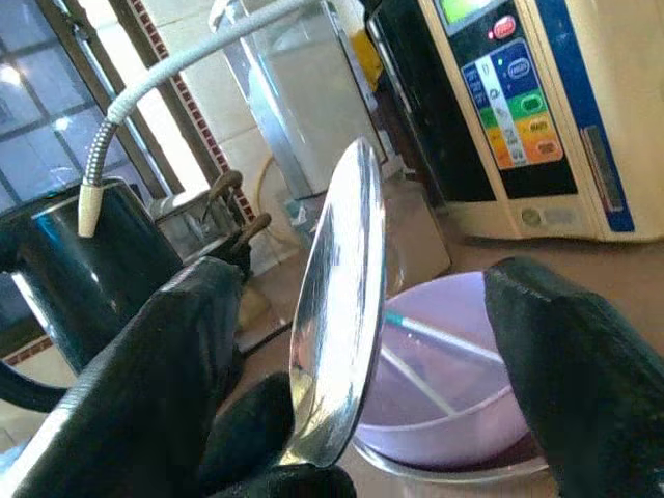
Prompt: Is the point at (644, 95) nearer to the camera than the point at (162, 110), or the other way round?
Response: the point at (644, 95)

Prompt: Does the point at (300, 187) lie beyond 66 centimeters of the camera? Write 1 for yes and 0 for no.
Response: 0

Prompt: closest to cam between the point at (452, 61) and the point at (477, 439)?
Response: the point at (477, 439)

